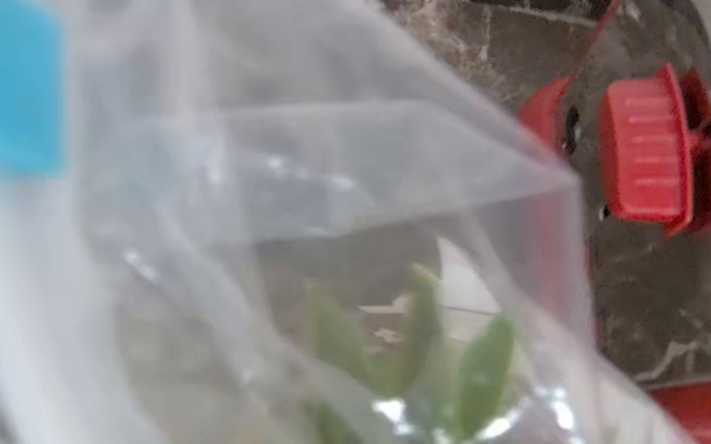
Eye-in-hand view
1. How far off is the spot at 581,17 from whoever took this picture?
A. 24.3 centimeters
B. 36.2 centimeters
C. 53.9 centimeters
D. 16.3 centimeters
B
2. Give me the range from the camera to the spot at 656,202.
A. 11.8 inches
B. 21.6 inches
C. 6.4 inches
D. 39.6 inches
C
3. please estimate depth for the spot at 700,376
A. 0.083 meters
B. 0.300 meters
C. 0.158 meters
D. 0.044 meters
C
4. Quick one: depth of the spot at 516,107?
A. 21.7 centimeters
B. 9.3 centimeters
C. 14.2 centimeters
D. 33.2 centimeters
D
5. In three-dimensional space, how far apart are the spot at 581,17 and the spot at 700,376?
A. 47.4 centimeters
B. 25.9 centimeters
B
